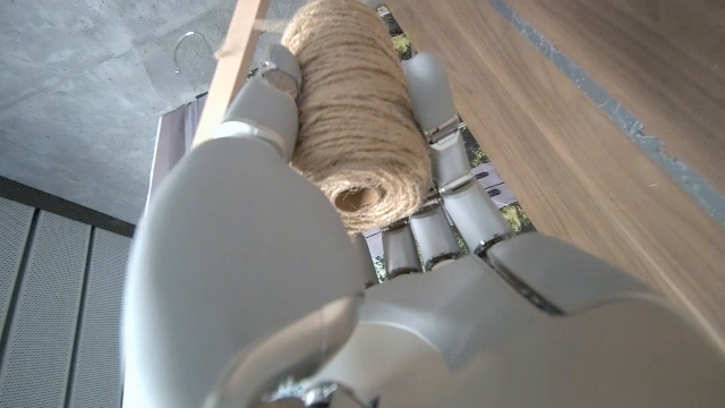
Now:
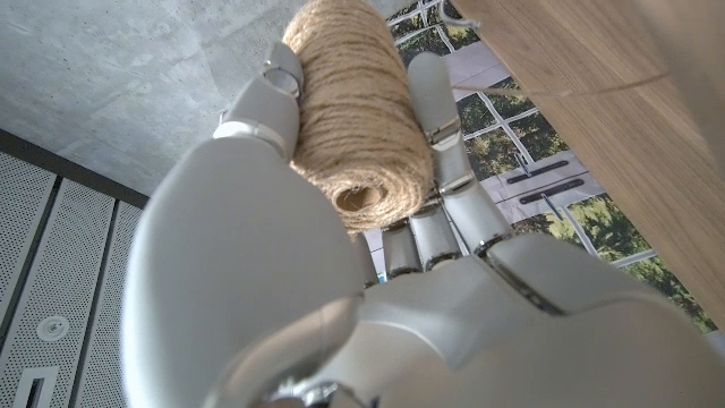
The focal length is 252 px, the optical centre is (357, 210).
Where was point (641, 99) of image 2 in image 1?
[532, 122]
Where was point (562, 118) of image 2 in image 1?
[483, 134]
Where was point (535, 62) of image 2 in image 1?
[459, 82]
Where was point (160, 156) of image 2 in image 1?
[91, 160]
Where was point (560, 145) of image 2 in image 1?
[482, 158]
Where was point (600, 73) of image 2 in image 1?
[505, 97]
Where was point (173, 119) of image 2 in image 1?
[105, 121]
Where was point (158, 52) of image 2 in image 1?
[80, 48]
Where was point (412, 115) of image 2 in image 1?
moved
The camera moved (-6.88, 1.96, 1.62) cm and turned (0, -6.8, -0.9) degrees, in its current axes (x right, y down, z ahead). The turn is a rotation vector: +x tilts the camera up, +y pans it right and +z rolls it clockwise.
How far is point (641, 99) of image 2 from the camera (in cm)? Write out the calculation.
Same point in image 1: (532, 122)
Lens distortion: small, but non-square pixels can throw off triangulation
Estimated depth ≈ 36.4 cm
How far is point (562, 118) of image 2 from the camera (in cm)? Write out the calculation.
Same point in image 1: (483, 134)
Lens distortion: small, but non-square pixels can throw off triangulation
Estimated depth ≈ 52.2 cm
